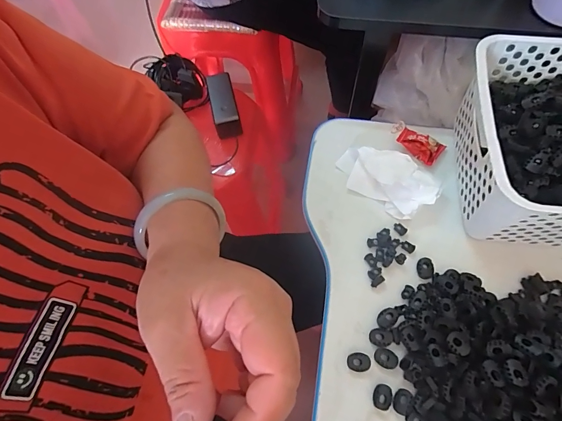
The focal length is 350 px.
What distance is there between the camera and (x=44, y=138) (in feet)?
0.72

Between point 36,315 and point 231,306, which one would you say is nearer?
point 231,306

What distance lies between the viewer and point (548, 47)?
0.37 metres

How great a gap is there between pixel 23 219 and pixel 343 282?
0.29 m

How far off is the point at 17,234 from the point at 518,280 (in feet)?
1.44

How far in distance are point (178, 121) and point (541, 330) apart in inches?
15.89

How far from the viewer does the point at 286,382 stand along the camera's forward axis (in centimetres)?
13.9

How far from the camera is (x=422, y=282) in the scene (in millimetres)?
368

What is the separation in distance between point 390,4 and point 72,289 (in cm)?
45.4

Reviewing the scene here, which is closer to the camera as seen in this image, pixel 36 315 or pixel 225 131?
pixel 36 315

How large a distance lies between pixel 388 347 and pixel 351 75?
0.72 m

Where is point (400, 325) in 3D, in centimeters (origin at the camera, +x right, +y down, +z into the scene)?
(12.0, 11.6, 34.8)

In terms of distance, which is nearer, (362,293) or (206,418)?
(206,418)

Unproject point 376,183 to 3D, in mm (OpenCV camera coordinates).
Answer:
(115, -33, 418)

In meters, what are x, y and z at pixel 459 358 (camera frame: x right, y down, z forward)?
(0.163, 0.135, 0.316)

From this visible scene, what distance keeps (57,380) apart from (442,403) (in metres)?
0.31

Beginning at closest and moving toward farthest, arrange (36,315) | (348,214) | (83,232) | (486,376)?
(36,315)
(83,232)
(486,376)
(348,214)

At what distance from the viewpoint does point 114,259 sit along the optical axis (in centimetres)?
24.7

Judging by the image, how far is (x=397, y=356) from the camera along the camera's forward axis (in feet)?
1.09

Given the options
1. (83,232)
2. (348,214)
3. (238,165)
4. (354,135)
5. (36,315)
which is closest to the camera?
(36,315)

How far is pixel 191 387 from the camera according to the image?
0.15 metres

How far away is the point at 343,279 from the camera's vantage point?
379 millimetres

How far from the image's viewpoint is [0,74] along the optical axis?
0.21m
